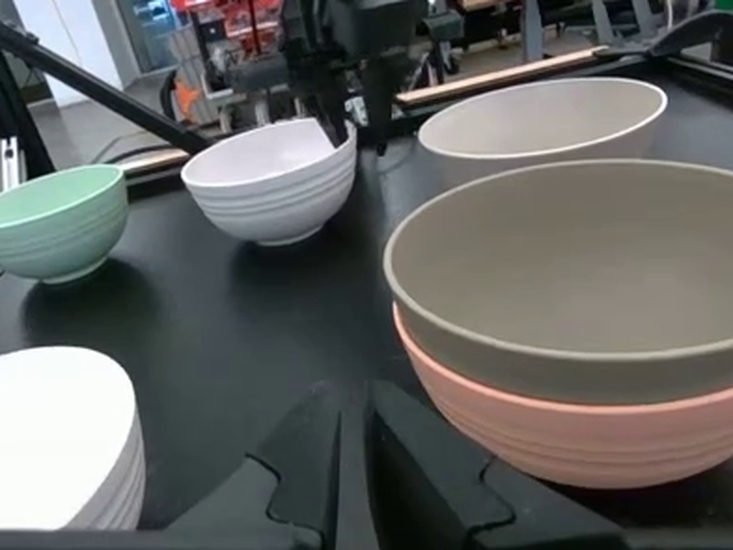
- Give me the direct distance from the salmon-orange ribbed bowl at <614, 435> to point <211, 107>. Report lengths in centimeters. Answer in a sentence.
- They're about 248.3 centimeters apart.
- Is point <211, 107> or the salmon-orange ribbed bowl at <614, 435> the nearer one? Tell me briefly.
- Going with the salmon-orange ribbed bowl at <614, 435>.
- Determine whether point <325, 368> is positioned at a distance of less than 60 centimeters from the camera. Write 1 for yes and 0 for no.
- 1
